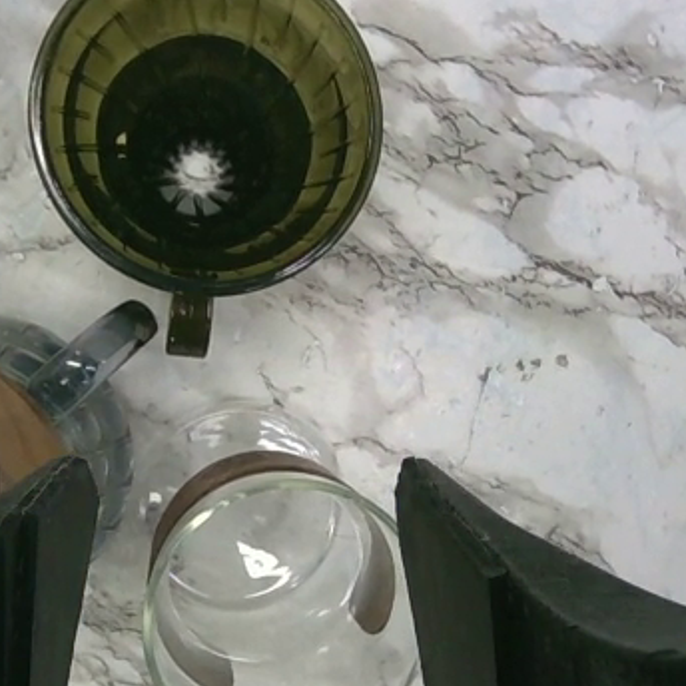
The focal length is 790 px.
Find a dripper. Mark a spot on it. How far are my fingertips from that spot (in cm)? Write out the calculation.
Where the fingertips would meet: pixel (240, 479), depth ≈ 14.9 cm
Dripper: pixel (206, 112), depth ≈ 29.5 cm
Ahead = object depth - fingertip depth = 29.5 - 14.9 = 14.6 cm
Right of the fingertips ≈ -1.9 cm
Down from the fingertips ≈ -11.9 cm
Distance = sqrt(ahead^2 + right^2 + down^2) = sqrt(14.6^2 + (-1.9)^2 + (-11.9)^2) = 18.9 cm
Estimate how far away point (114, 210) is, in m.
0.256
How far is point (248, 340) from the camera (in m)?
0.322
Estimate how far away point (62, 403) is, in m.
0.227
